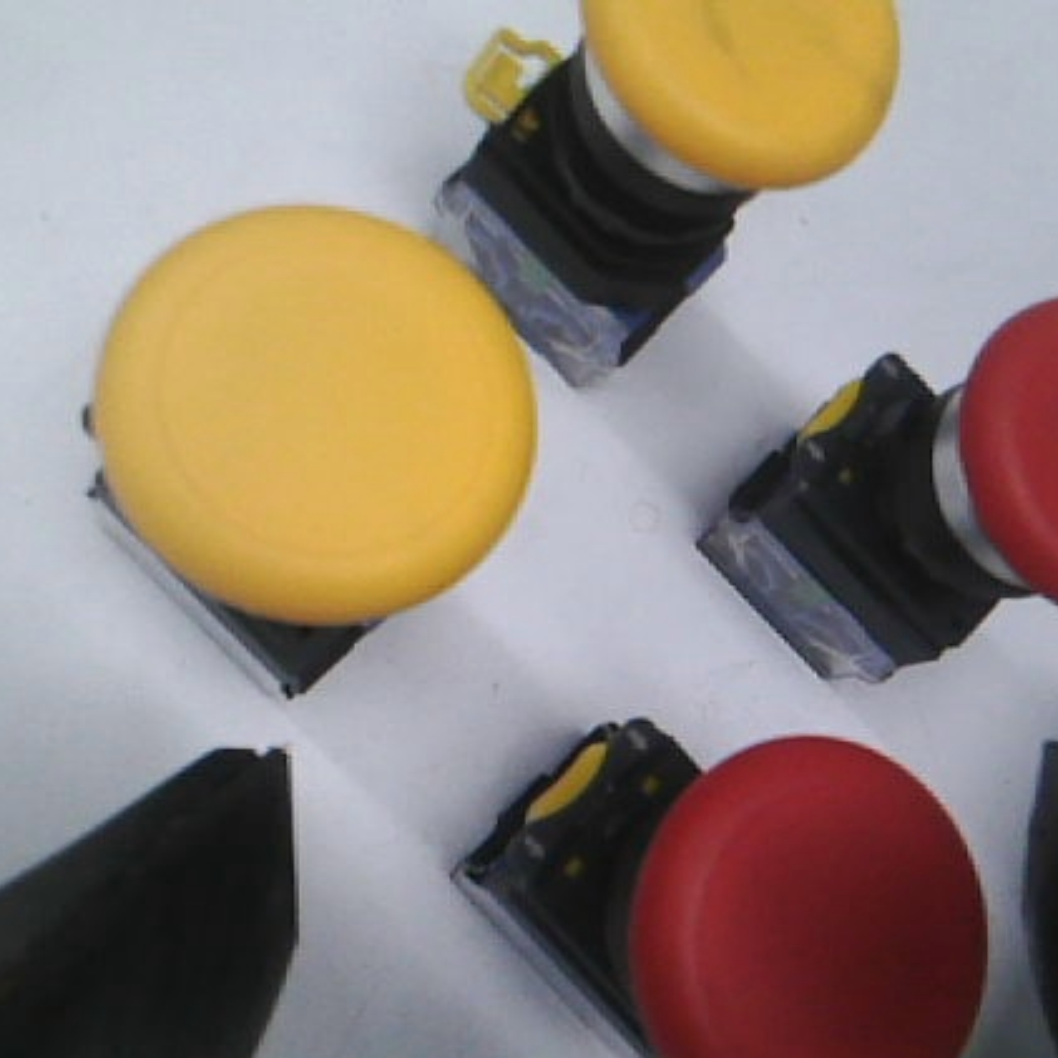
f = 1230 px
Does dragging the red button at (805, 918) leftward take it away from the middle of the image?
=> no
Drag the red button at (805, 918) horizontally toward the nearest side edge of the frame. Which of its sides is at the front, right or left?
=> right
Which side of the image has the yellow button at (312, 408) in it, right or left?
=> left
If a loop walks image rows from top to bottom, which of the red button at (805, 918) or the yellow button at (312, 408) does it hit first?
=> the yellow button
